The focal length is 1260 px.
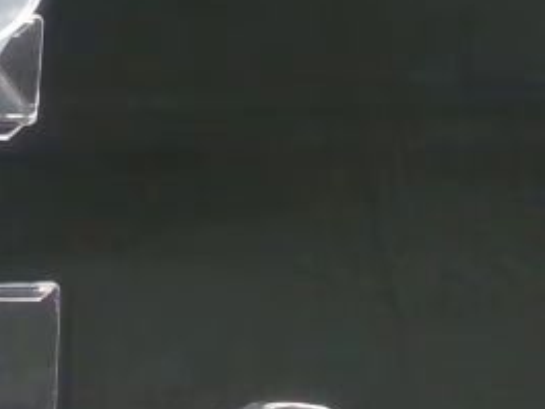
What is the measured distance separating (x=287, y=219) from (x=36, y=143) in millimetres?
164

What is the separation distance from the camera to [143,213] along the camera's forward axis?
28.52 inches

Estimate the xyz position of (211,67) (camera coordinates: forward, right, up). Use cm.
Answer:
(83.5, -4.0, 9.2)

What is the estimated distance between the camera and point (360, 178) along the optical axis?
2.498 ft

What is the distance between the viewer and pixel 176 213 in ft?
2.384

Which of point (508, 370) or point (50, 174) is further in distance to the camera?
point (50, 174)

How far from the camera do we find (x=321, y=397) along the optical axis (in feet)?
2.089

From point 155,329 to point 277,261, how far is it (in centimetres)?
8.5

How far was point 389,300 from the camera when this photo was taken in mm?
691

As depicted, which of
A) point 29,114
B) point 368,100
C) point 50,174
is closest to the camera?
point 29,114

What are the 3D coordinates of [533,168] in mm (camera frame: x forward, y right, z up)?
(782, 157, 22)

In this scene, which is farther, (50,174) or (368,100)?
(368,100)

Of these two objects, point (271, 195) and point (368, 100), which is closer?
point (271, 195)

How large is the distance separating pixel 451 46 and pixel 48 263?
13.23 inches

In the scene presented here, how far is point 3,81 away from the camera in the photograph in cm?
50.3

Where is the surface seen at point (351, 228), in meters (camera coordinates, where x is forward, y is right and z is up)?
(0.729, 0.045, -0.014)

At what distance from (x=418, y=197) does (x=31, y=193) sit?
22.8 centimetres

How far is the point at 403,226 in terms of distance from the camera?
734mm

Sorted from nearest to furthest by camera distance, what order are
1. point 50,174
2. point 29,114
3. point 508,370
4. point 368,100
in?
point 29,114, point 508,370, point 50,174, point 368,100

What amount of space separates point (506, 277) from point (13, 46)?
0.322 meters

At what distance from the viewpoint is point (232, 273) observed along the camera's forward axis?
695mm

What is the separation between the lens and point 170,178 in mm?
749

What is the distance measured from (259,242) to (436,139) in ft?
0.490
